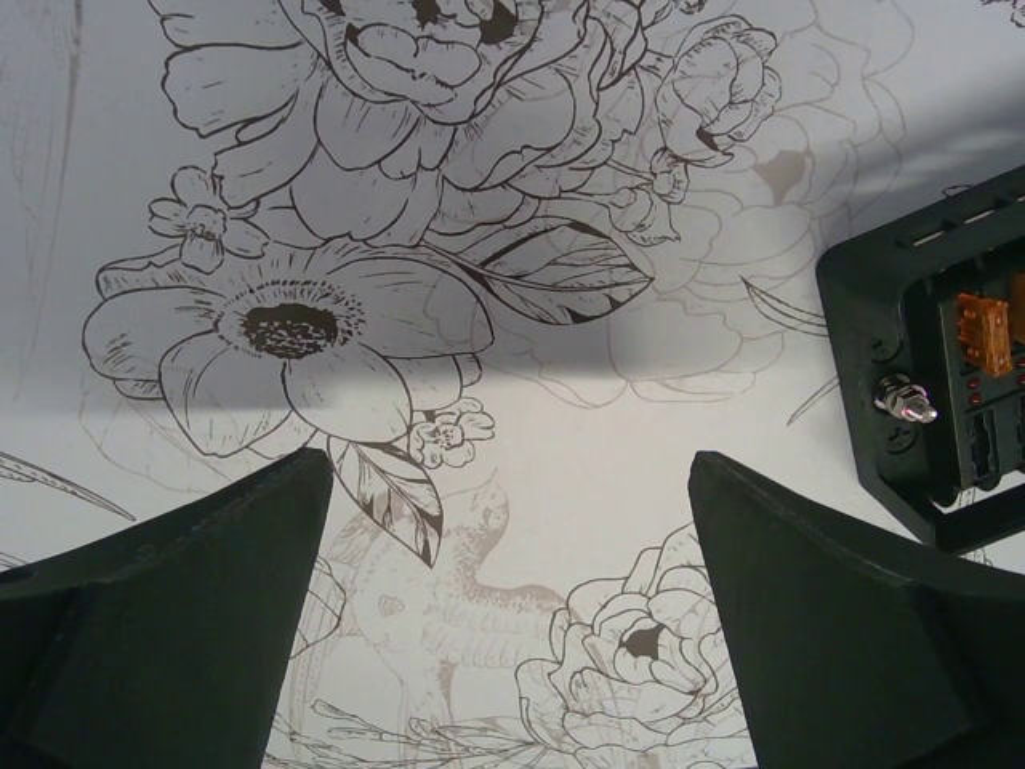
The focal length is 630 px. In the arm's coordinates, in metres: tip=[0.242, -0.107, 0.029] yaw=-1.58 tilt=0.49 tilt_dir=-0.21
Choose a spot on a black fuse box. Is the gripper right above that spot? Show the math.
Black fuse box: pixel (923, 292)
Spot straight below the gripper: (480, 415)
Offset right in the image ~ 0.106 m
Offset up in the image ~ 0.037 m
Image right, in the arm's axes = (cos(yaw), sin(yaw)) = (cos(-1.58), sin(-1.58)) = (-0.009, -1.000)
Image up, in the arm's axes = (-sin(yaw), cos(yaw)) = (1.000, -0.009)
Move = offset right * image right + offset up * image up = 0.106 * (-0.009, -1.000) + 0.037 * (1.000, -0.009) = (0.036, -0.106) m
Goal = tip + move = (0.242, -0.107) + (0.036, -0.106) = (0.278, -0.213) m
Length of the move = sqrt(0.036**2 + (-0.106)**2) = 0.112 m
Lined up (within 0.02 m)? 0.112 >= 0.02, so no
